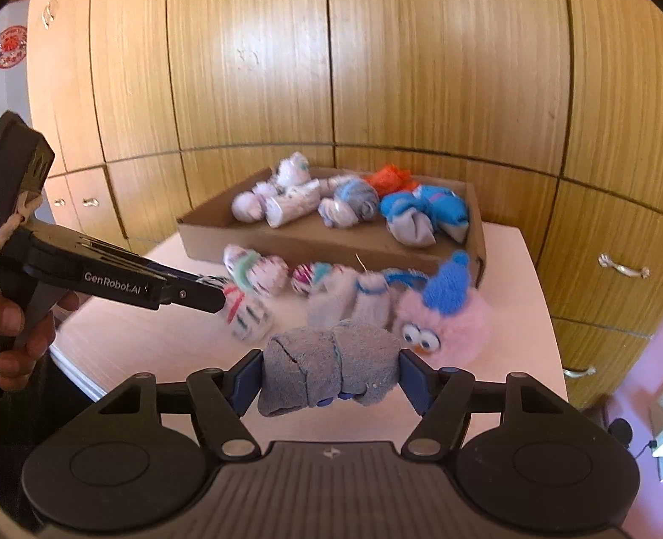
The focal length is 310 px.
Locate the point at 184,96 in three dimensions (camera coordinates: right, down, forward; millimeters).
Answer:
(-255, -302, 444)

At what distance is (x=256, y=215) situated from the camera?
14.04 inches

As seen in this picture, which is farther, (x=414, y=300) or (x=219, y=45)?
(x=219, y=45)

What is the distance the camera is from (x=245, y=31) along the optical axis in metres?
0.346

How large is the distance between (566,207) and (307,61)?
1.261ft

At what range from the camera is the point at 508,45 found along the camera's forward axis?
242mm

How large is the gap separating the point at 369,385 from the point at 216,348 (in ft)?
0.433

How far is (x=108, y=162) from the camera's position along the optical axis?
0.602 m

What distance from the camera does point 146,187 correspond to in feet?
1.952

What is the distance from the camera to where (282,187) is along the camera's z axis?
374 mm

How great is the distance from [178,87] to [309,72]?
0.854 ft

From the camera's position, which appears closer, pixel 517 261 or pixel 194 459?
pixel 194 459

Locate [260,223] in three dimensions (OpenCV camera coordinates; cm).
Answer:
(-8.3, -5.3, 36.0)

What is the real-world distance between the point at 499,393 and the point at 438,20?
14.77 inches

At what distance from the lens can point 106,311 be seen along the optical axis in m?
0.234

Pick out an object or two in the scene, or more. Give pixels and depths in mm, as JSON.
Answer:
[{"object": "grey sock roll", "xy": [328, 367], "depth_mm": 107}]

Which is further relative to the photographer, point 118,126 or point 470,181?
point 118,126

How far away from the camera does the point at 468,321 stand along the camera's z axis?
0.152 m
